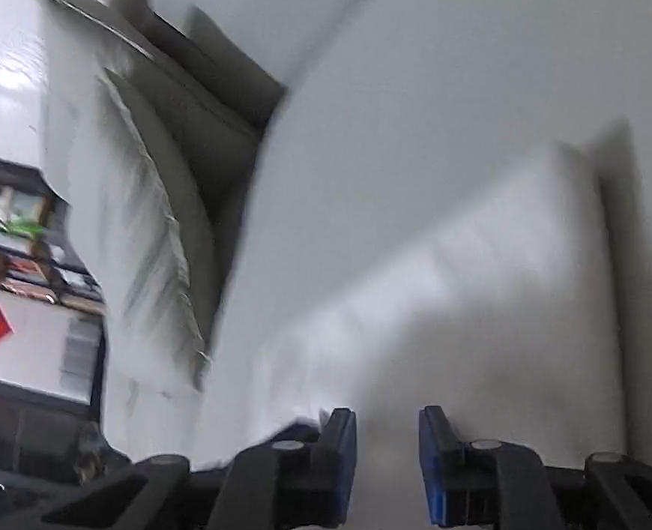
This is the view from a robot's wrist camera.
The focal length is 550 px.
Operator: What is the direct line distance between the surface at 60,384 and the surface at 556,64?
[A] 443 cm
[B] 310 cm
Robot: B
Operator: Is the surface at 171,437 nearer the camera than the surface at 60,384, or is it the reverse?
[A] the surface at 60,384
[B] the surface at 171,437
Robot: B
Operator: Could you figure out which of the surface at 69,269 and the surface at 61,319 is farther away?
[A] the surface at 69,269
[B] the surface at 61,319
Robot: B
